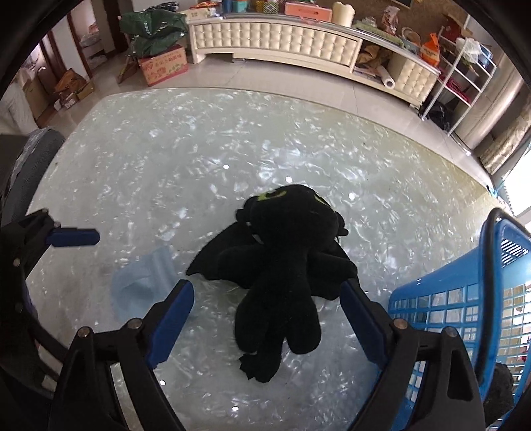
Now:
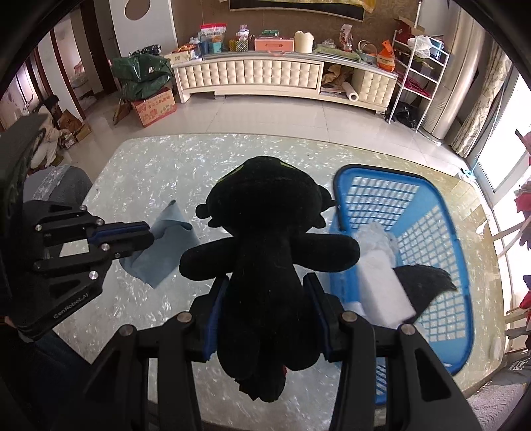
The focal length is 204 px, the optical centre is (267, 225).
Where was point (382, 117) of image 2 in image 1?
[415, 112]
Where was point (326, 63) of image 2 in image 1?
[364, 41]
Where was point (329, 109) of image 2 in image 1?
[360, 92]
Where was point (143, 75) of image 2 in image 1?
[154, 31]
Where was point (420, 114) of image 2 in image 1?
[455, 118]
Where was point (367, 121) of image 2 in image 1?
[399, 112]
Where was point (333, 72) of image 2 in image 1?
[370, 52]
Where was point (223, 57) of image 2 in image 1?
[247, 17]
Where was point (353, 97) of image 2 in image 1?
[389, 83]
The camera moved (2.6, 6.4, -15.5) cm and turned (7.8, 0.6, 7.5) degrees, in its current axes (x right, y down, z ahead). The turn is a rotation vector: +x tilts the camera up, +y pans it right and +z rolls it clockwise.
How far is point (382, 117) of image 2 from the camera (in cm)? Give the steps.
Match in image 1: (415, 112)
Lens distortion: too large to triangulate
Depth ≈ 129.5 cm
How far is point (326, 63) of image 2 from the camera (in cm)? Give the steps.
Match in image 1: (364, 41)
Lens distortion: too large to triangulate
Depth ≈ 115.5 cm
